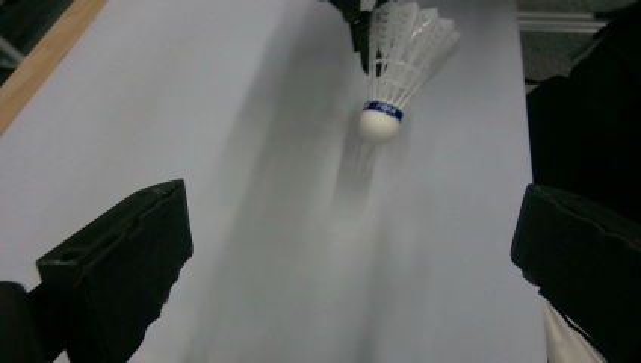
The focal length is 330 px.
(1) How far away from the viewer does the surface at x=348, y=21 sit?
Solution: Approx. 22 cm.
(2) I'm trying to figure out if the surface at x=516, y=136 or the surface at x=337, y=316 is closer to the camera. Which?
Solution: The surface at x=337, y=316.
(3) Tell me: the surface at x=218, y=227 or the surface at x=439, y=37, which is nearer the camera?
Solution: The surface at x=439, y=37.
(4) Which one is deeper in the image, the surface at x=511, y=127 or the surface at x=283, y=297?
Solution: The surface at x=511, y=127.
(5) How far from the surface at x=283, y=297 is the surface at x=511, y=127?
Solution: Approx. 22 cm.
